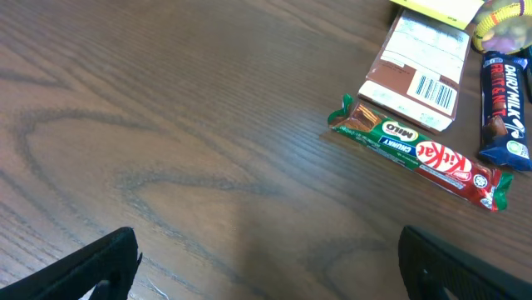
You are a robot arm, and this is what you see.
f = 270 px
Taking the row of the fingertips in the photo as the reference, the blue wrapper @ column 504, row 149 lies above it.
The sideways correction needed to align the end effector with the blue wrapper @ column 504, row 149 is 19 centimetres to the right.
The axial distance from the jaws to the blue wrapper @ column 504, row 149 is 12 centimetres.
